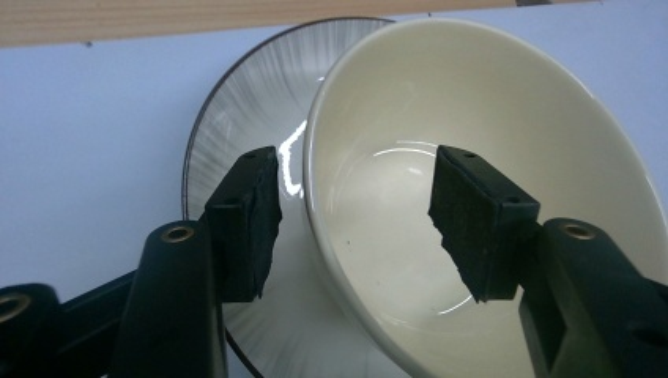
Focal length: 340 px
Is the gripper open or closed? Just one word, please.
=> Open
The bowl @ column 382, row 224 — depth? (Unit: cm)
=> 16.2 cm
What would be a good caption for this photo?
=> A black gripper reaches over the rim of a cream bowl resting on a patterned dish.
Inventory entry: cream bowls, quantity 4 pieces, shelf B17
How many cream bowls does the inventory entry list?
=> The entry lists 4 pieces.
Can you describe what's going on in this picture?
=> A black two-fingered gripper is positioned over a cream-coloured bowl, with one finger on each side of the bowl's near rim. The bowl overlaps a greyish-white dish with a streaked pattern and a dark rim. They sit on a pale surface, with a strip of light wood along the top edge.
